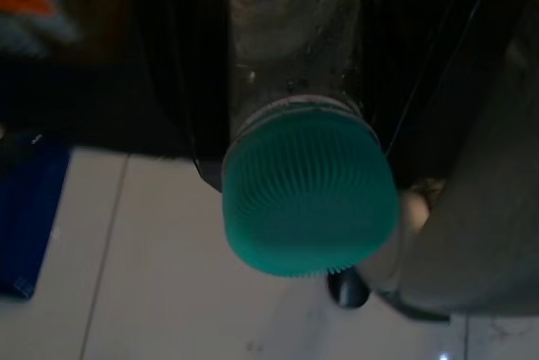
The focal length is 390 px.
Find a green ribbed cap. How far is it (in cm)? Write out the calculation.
Position in the image: (310, 202)
Opposite edges: (223, 202), (392, 181)
Span in the image = √((392 − 223)² + (202 − 181)²) = 170 px
Physical span ≈ 2.9 cm
Distance = focal length × physical span ÷ span in the image = 390 × 2.9 ÷ 170 = 6.7 cm
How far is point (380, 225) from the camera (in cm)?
6.6
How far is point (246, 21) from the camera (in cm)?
6.9
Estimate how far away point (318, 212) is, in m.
0.063
